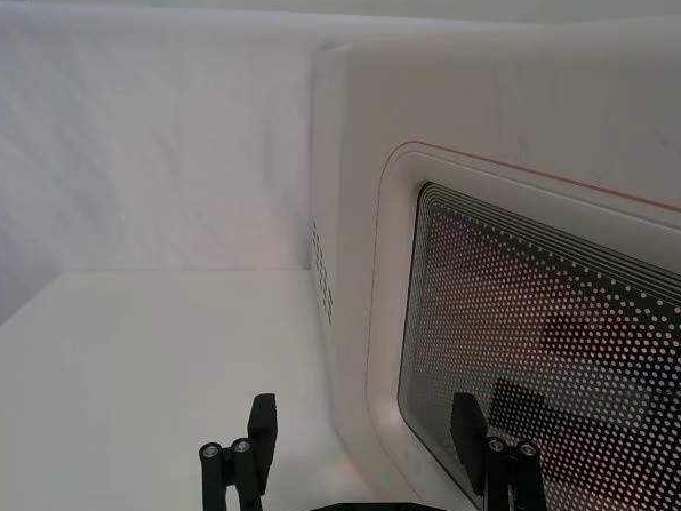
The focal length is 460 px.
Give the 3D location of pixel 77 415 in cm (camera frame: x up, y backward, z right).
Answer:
(-11.8, -33.0, -19.3)

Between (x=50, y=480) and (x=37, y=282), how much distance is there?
13.89 inches

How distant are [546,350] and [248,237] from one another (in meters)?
0.454

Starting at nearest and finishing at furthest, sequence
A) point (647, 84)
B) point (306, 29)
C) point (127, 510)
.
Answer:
point (647, 84), point (127, 510), point (306, 29)

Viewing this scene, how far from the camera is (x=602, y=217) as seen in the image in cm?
11.5

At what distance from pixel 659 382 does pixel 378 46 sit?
16.7 centimetres

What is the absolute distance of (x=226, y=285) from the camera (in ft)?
1.746

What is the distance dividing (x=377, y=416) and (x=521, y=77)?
200 mm

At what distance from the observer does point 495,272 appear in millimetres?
164

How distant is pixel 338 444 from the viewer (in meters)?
0.313

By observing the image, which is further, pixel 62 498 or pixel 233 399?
pixel 233 399

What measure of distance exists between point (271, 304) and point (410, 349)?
0.294m

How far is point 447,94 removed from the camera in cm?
16.5

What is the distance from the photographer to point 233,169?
20.66 inches

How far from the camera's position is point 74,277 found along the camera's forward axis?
535mm

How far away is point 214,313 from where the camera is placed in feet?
1.554

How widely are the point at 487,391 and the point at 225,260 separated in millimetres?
443

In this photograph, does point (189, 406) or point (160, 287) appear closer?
point (189, 406)

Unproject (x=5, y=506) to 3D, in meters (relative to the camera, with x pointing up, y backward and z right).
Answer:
(-0.146, -0.262, -0.195)

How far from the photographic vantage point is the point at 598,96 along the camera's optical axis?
11.2cm

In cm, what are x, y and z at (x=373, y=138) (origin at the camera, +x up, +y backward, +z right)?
(5.6, -21.6, 1.5)

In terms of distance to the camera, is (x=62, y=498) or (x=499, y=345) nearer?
(x=499, y=345)

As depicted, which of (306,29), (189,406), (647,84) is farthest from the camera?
(306,29)
